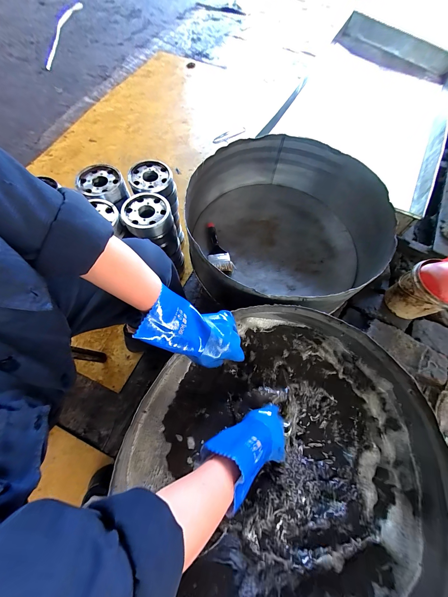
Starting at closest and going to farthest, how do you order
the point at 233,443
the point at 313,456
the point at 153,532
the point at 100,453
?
the point at 153,532, the point at 233,443, the point at 313,456, the point at 100,453

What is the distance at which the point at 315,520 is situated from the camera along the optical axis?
40.9 centimetres

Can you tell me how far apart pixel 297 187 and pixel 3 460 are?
0.989 metres

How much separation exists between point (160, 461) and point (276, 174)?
933mm

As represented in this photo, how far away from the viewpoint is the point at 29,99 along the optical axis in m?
1.290

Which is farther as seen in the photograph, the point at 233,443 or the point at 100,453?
the point at 100,453

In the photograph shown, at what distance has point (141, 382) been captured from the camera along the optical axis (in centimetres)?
76.3

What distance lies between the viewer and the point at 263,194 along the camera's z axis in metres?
0.872

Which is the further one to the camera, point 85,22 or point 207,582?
point 85,22

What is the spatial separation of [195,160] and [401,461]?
135.2 centimetres

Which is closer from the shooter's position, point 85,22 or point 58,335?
point 58,335

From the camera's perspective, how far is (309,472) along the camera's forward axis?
1.464ft

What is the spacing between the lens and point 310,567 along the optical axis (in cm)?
38.0

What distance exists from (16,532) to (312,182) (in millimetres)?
991

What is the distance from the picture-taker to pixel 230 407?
1.586 feet

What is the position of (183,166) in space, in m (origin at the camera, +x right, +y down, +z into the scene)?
(-0.200, -0.648, 1.107)

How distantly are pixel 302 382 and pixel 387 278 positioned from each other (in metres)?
0.660

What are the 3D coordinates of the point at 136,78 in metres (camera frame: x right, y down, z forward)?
(-0.509, -1.284, 1.313)

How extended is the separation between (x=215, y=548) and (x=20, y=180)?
589 millimetres

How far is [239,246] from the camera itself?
2.536 feet

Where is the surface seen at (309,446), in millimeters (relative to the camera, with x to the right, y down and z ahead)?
(179, 312, 472)

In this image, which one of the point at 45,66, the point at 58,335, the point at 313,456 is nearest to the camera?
the point at 58,335

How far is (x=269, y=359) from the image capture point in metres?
0.539
